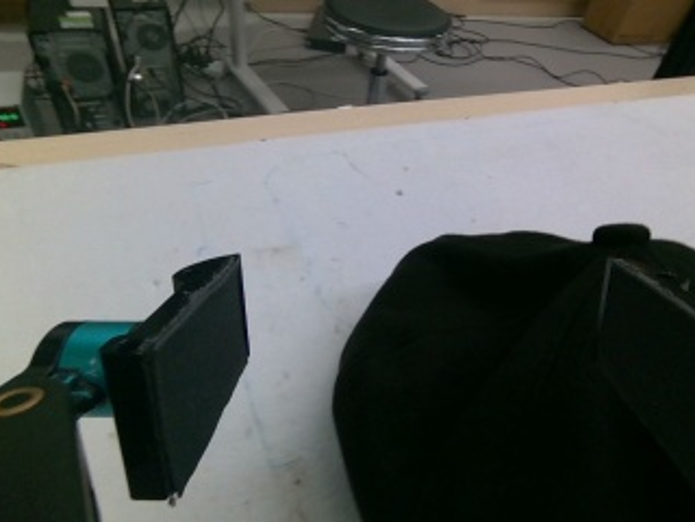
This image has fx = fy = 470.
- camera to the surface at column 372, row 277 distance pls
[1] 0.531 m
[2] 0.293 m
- 2
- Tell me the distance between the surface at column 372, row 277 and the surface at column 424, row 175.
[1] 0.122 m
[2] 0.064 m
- 1
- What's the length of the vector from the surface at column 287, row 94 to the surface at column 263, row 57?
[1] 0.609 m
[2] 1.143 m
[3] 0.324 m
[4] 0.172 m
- 3
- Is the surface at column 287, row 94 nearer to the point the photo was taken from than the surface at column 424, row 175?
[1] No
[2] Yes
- 1
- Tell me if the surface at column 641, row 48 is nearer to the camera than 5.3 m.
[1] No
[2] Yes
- 2
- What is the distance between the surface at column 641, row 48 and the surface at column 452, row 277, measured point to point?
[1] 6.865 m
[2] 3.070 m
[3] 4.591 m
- 2
